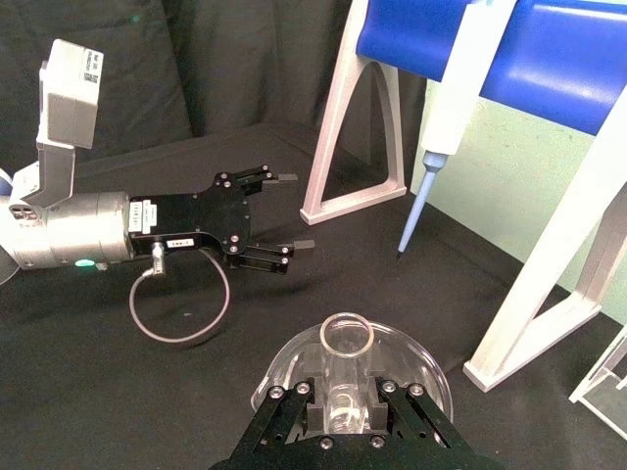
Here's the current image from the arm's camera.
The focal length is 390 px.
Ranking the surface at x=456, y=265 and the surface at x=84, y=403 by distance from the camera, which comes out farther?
The surface at x=456, y=265, I'd say.

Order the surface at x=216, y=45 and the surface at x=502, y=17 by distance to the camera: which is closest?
The surface at x=502, y=17 is closer.

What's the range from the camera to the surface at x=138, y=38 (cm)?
Estimated at 58.8 cm.

